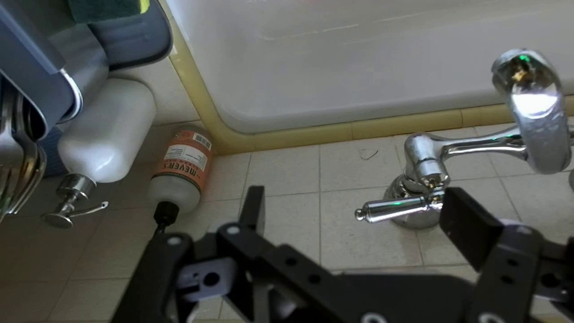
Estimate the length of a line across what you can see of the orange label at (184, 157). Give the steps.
Actual size ≈ 6.1 cm
Edges: (166, 152), (210, 166)
Size in the image = √((210 − 166)² + (166 − 152)²) = 46 px
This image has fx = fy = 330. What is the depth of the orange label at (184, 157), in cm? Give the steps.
Distance = focal length × actual size ÷ size in the image = 330 × 6.1 ÷ 46 = 43.8 cm
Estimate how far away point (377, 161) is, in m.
0.452
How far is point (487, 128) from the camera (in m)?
0.457
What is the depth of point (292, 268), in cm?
8.8
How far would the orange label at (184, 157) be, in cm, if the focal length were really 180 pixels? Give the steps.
Distance = focal length × actual size ÷ size in the image = 180 × 6.1 ÷ 46 = 23.9 cm
